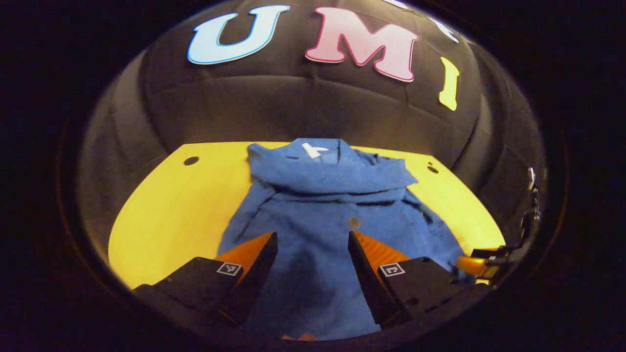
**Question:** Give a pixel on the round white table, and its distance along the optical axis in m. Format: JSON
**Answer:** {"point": null, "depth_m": null}

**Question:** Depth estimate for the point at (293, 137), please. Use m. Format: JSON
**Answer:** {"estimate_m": 0.510}

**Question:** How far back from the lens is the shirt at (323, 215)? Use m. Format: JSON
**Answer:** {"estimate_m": 0.267}

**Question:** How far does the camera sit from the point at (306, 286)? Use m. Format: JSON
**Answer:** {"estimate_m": 0.157}

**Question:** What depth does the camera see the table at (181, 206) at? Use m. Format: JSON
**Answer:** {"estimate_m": 0.236}

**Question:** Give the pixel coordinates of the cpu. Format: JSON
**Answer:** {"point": null}

